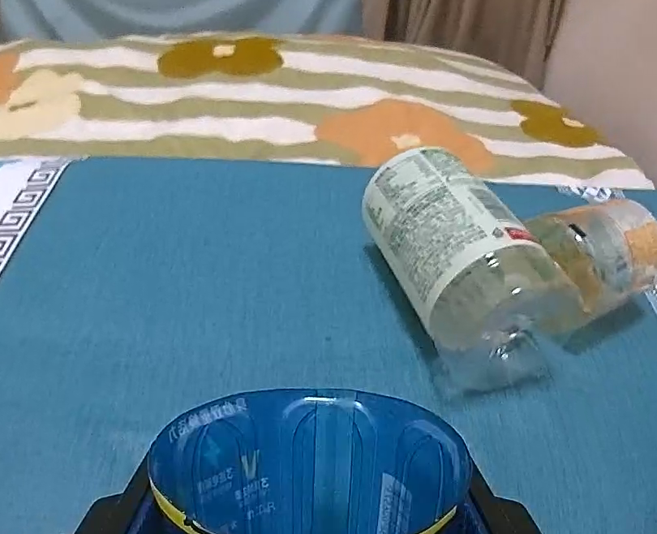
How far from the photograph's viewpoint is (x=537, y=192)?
1.189 ft

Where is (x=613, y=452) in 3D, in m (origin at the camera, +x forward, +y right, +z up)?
(0.191, 0.132, -0.081)

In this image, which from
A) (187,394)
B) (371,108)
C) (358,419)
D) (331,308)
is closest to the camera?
(358,419)

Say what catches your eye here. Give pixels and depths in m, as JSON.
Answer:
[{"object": "teal cloth", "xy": [169, 316], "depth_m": 0.227}]

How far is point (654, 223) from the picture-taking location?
0.772 ft

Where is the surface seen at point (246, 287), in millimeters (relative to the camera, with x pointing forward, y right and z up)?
(247, -40, -10)

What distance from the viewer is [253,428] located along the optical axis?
0.110 m

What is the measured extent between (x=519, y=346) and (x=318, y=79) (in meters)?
0.817

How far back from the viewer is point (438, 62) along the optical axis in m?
1.103

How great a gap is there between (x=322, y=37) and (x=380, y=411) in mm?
1194

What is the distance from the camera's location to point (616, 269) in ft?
0.699

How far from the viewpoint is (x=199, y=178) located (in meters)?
0.321

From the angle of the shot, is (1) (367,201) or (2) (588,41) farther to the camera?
(2) (588,41)

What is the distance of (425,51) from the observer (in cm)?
116.6

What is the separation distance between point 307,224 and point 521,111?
85.0 centimetres

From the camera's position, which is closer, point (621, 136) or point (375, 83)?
point (375, 83)

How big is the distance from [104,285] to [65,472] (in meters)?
0.104

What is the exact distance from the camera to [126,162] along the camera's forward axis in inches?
13.12
